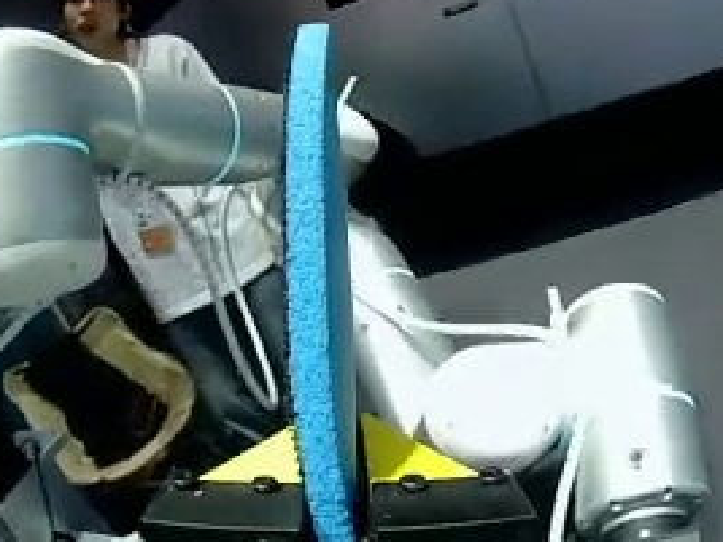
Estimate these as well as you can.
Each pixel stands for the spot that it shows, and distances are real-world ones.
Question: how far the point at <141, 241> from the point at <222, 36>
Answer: approximately 1.57 metres

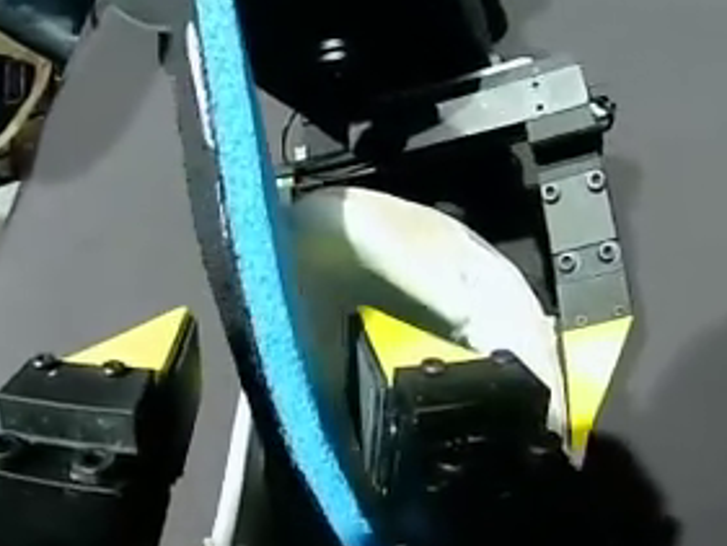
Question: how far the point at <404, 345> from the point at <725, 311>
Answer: approximately 0.14 metres

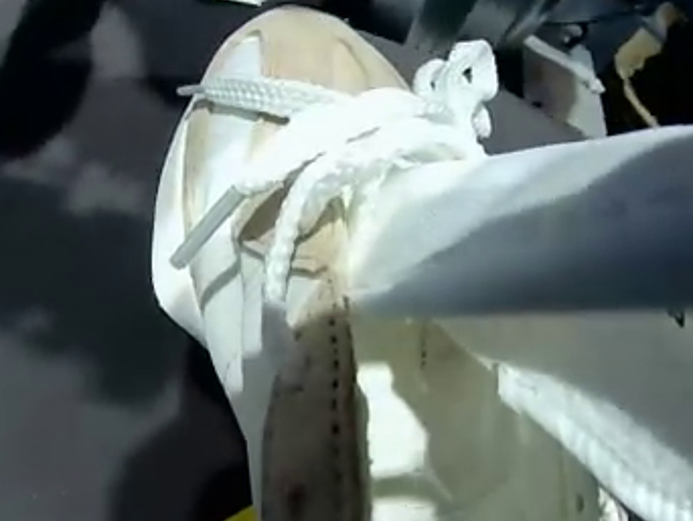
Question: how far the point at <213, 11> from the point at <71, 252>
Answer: approximately 0.25 metres

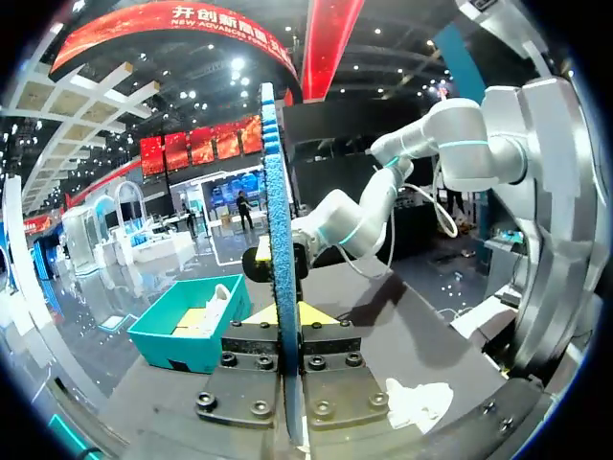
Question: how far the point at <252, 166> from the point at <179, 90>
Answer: approximately 3.35 metres

